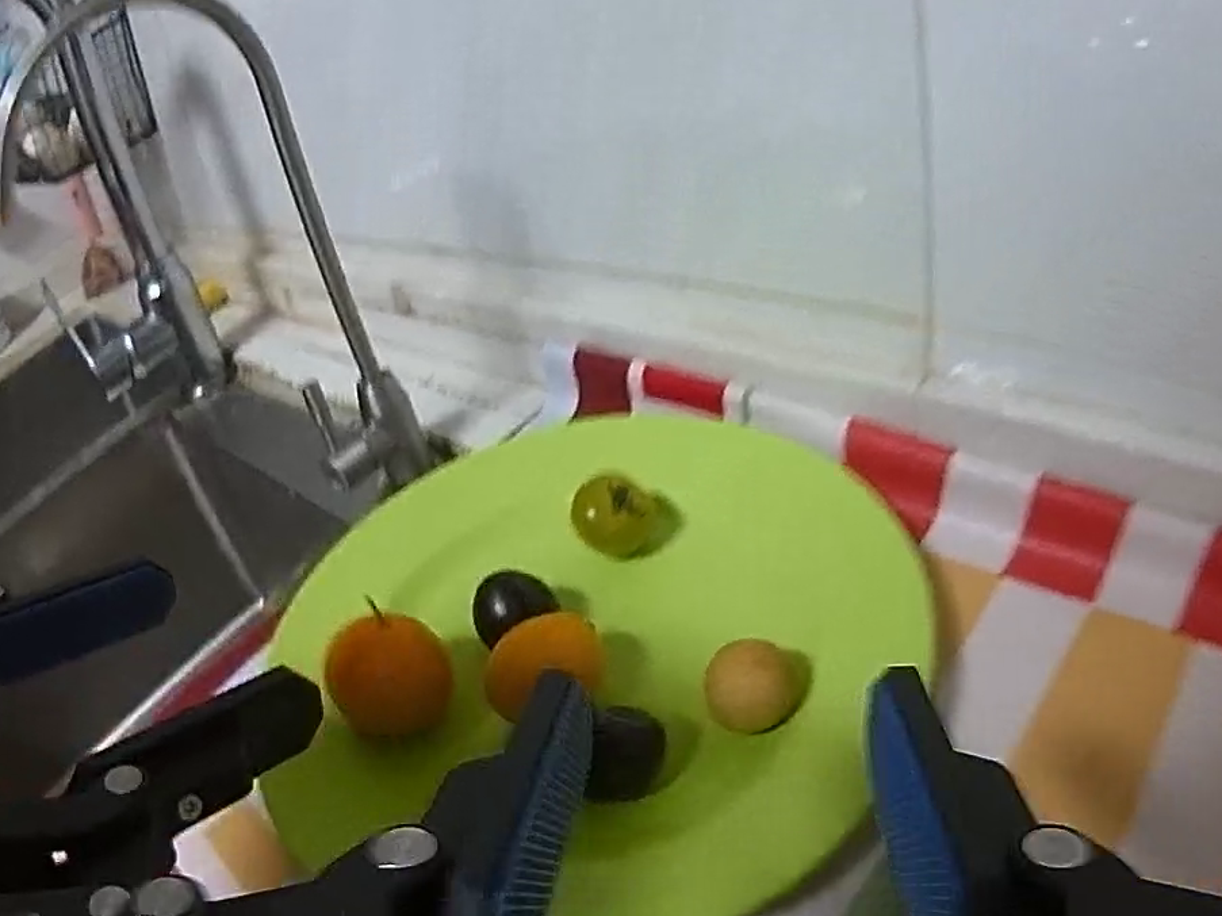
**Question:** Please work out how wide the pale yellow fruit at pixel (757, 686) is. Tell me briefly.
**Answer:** The pale yellow fruit at pixel (757, 686): about 1 in.

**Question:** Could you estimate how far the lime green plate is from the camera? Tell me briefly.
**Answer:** Looks like 11 in.

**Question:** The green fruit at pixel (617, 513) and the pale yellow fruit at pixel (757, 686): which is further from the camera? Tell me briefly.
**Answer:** Probably the green fruit.

